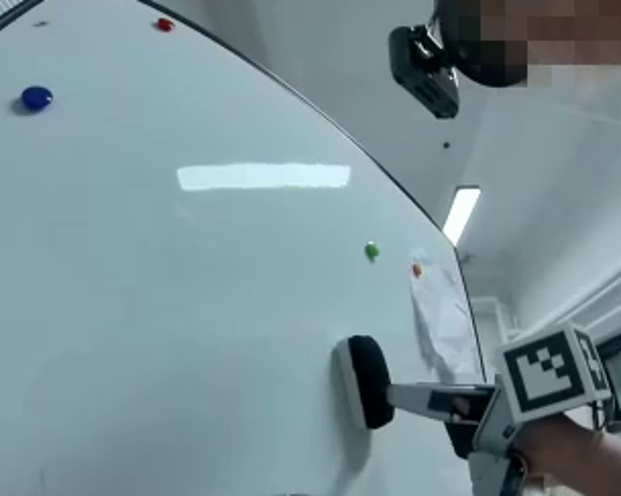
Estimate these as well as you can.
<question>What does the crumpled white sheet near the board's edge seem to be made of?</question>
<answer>Paper, or something like it</answer>
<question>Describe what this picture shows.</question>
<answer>A gripper holds a black and white eraser against a large whiteboard with a few coloured magnets on it, with a white cube bearing a black-and-white marker pattern at the lower right.</answer>
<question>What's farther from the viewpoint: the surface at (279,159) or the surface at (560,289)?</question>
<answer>It would be the surface at (560,289).</answer>
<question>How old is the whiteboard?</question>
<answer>The photo doesn't show how old the whiteboard is, so I can't tell.</answer>
